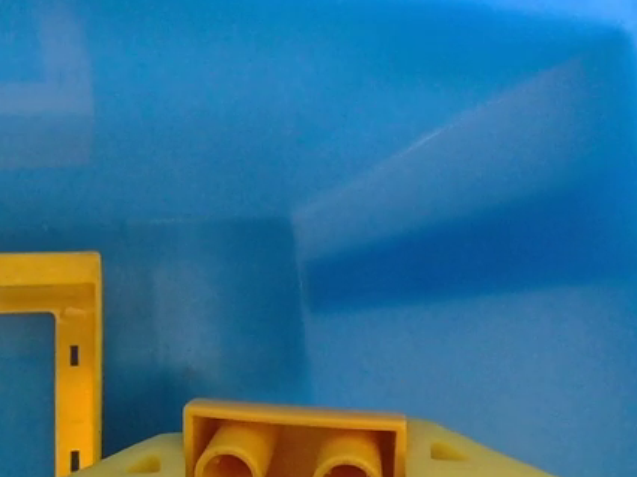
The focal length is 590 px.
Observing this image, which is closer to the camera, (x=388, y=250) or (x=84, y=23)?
(x=84, y=23)

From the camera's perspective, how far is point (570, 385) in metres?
0.088

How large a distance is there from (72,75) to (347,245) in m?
0.079

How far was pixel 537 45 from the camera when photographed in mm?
79

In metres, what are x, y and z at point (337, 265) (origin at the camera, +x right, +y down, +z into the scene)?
(0.004, 0.007, 0.144)

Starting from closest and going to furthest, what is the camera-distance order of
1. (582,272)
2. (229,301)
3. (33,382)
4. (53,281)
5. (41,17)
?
1. (41,17)
2. (582,272)
3. (53,281)
4. (33,382)
5. (229,301)

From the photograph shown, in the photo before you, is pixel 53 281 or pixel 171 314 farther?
pixel 171 314

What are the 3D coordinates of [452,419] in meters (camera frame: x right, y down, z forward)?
(0.026, 0.035, 0.113)

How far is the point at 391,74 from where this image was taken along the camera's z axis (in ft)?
0.276

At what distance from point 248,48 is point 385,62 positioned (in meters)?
0.019

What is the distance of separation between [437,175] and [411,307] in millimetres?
28

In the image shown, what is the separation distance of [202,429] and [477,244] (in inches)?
2.17

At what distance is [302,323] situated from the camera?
0.533 ft

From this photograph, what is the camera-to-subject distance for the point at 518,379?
0.097 metres

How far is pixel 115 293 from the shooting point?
0.144 m

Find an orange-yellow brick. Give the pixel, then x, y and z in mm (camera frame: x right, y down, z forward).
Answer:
(295, 471), at (-3, 31, 77)

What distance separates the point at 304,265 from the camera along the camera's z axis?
0.526 ft

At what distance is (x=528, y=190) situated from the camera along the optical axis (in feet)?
0.297
